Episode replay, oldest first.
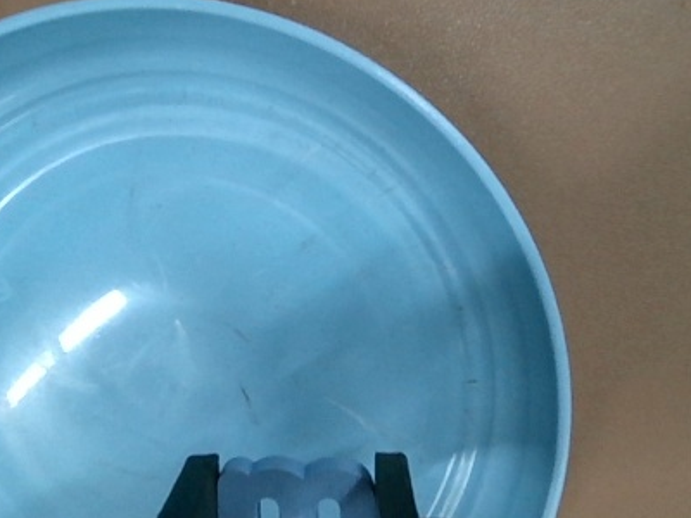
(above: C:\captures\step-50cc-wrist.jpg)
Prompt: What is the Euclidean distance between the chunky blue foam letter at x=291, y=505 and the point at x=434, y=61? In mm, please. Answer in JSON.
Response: {"result_mm": 114}

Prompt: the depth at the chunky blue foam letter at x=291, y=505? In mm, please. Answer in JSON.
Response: {"result_mm": 148}

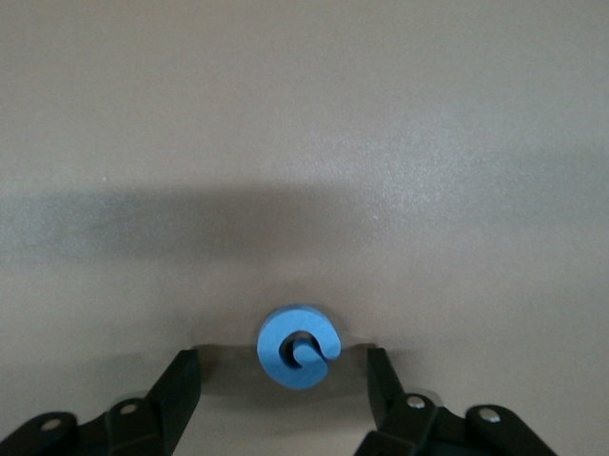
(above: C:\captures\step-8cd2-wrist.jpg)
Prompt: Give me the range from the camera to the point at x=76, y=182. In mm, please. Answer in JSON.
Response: {"result_mm": 146}

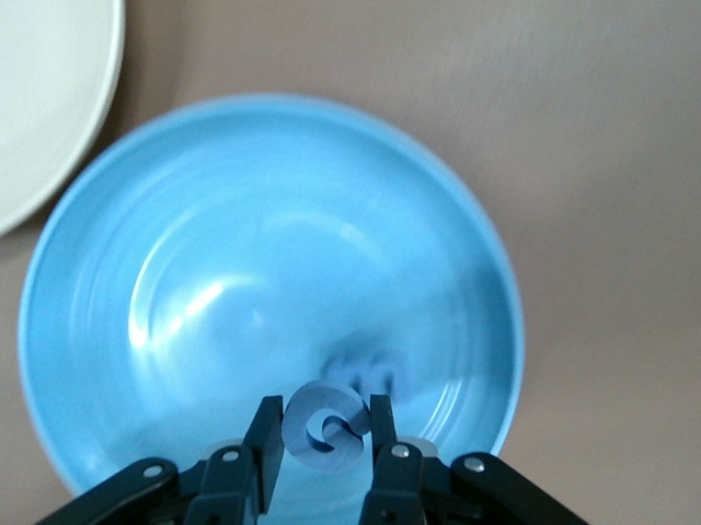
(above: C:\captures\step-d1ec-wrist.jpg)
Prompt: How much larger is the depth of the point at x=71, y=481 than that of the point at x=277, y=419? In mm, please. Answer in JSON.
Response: {"result_mm": 26}

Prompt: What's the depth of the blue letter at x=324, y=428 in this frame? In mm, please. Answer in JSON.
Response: {"result_mm": 142}

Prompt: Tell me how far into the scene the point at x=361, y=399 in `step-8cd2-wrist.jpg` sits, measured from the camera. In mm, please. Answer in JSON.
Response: {"result_mm": 152}

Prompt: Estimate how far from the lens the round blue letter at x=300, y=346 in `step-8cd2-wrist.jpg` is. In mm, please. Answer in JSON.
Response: {"result_mm": 143}

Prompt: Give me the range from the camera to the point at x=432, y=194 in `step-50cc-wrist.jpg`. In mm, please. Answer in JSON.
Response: {"result_mm": 166}

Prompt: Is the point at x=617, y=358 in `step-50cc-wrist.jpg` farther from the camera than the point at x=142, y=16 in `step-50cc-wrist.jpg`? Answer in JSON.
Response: {"result": true}

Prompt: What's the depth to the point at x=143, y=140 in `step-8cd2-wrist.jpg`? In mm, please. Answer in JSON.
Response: {"result_mm": 145}

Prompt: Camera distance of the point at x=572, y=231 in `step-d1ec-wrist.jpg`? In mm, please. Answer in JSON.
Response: {"result_mm": 184}

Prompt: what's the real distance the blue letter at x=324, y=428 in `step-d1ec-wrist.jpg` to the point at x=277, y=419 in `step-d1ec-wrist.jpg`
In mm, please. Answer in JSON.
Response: {"result_mm": 17}

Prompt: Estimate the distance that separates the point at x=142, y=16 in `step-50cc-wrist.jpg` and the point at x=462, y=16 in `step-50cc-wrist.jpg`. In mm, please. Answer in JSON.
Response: {"result_mm": 80}

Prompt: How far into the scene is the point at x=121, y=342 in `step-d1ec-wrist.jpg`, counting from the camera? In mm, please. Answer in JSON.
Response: {"result_mm": 186}

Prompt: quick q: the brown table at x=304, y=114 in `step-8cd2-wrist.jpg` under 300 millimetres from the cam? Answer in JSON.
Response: {"result": true}

